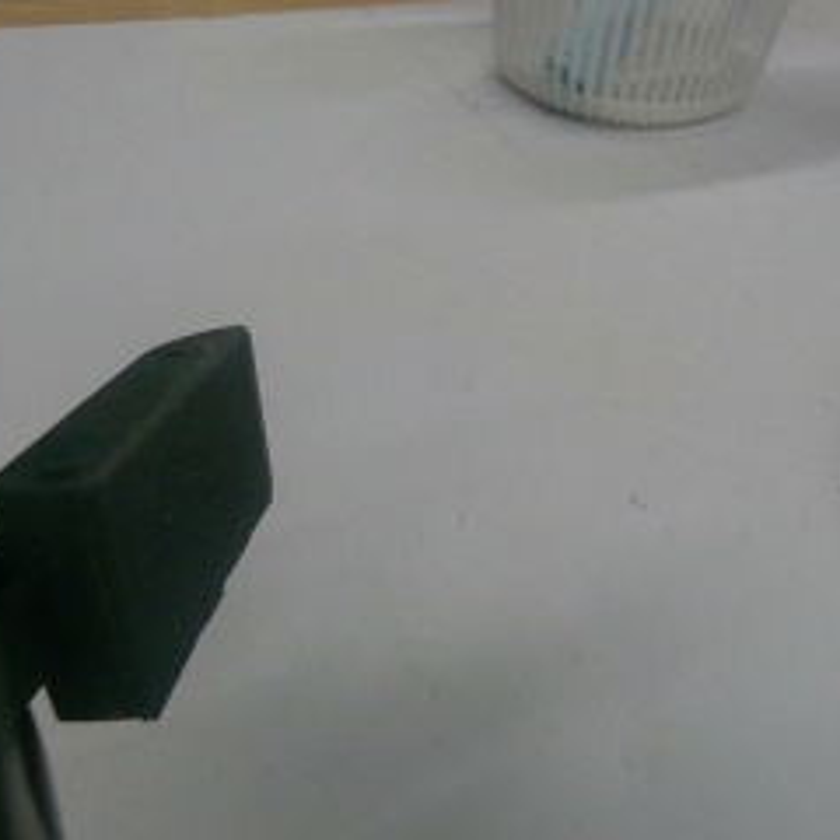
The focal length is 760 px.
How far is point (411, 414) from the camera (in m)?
0.195
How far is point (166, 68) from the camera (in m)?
0.314
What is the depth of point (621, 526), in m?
0.179
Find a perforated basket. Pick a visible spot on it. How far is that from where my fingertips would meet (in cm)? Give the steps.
Where the fingertips would meet: at (555, 387), depth: about 10.8 cm
Perforated basket: at (649, 61), depth: about 30.0 cm
Ahead = object depth - fingertip depth = 30.0 - 10.8 = 19.2 cm
Right of the fingertips: about 4.6 cm
Down from the fingertips: about -13.8 cm
Distance = sqrt(ahead^2 + right^2 + down^2) = sqrt(19.2^2 + 4.6^2 + (-13.8)^2) = 24.1 cm
